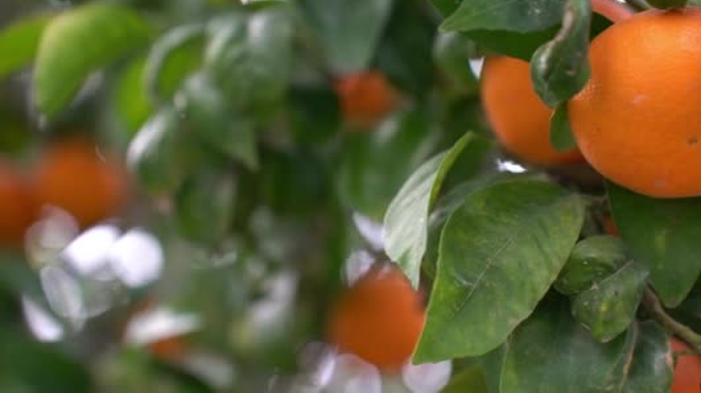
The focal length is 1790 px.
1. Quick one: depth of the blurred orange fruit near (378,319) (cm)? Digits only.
111.5
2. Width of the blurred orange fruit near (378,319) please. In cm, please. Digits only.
6.0
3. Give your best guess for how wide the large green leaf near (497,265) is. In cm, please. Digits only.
4.4
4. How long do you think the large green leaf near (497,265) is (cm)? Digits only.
7.9
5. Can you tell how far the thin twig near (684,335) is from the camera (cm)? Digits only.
68.7
